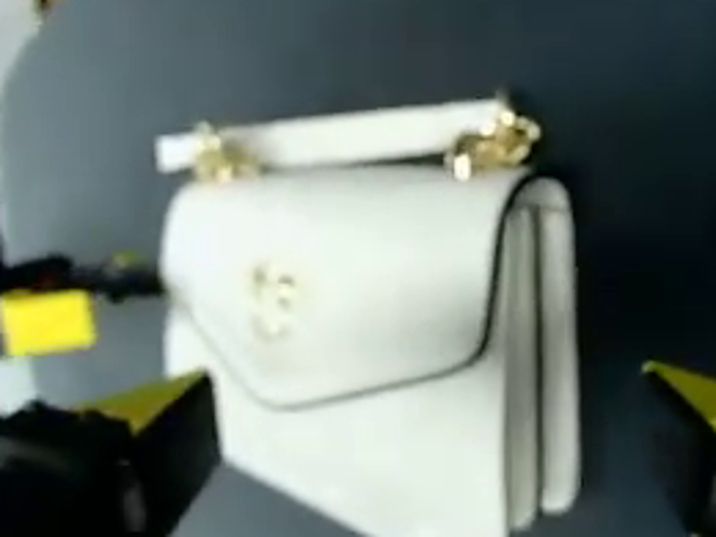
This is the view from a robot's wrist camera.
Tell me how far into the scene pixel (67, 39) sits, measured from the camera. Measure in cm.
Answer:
54.4 cm
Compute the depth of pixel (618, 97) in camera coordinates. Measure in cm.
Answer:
17.4 cm
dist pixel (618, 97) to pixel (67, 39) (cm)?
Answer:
57.9 cm
